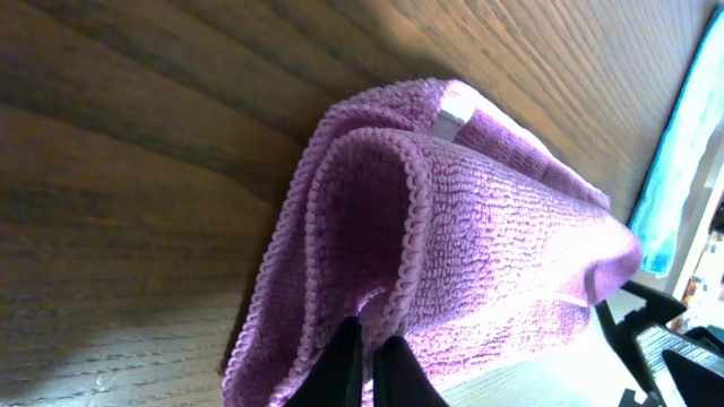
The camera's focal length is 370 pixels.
Q1. Would you say pixel (145,65) sits under 0.12m away from the camera? (Y/N)
A1. Y

Q2. Give the depth of pixel (236,63) relative to the camera. In m, please. Just the number.
A2. 0.083

Q3. What's the as-the-crow-flies distance from pixel (287,305) to pixel (236,63)? In m, please. Just the number.
A3. 0.062

Q4. is pixel (287,305) further away than 0.18m from cam
(Y/N)
A4. N

Q5. What depth does the camera see pixel (15,128) at? In m, please. Just the number.
A5. 0.062

Q6. For this image, determine the depth of pixel (634,339). In m, please. Just the number.
A6. 0.222

Q7. Need depth of pixel (604,377) from the camera. In m, please. Just the number.
A7. 0.562

Q8. Estimate the distance between the camera and pixel (542,205). In m, please. Just the number.
A8. 0.137

